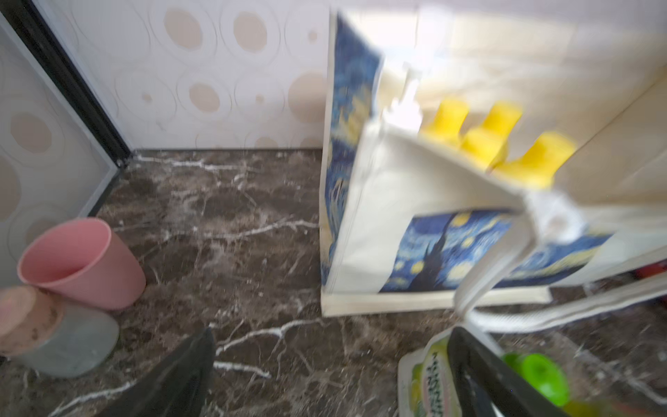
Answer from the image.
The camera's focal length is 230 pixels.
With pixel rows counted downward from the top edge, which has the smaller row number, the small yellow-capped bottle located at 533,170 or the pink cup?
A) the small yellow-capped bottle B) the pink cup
A

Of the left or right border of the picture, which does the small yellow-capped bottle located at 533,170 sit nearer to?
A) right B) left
A

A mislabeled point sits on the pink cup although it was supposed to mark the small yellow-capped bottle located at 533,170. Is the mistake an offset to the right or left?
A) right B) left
B

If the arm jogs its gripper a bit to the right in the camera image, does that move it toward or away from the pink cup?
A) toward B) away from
B

